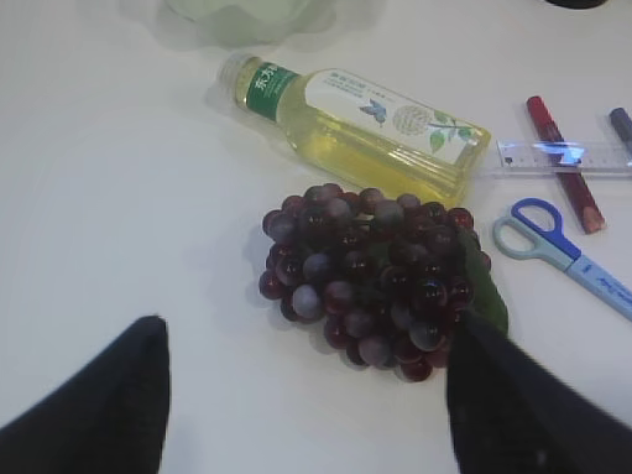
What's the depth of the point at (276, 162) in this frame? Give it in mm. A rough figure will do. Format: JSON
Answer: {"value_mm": 464}
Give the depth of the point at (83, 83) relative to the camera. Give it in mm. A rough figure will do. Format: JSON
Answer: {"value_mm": 507}
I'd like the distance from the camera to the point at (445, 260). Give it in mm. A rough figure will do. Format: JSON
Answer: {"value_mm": 350}
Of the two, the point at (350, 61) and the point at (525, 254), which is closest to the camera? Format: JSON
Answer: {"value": "point at (525, 254)"}
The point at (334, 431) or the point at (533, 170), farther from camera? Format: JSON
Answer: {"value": "point at (533, 170)"}
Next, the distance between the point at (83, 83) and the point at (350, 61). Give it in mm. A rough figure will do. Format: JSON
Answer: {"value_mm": 232}
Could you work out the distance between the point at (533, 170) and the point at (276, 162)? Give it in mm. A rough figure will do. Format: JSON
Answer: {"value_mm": 193}
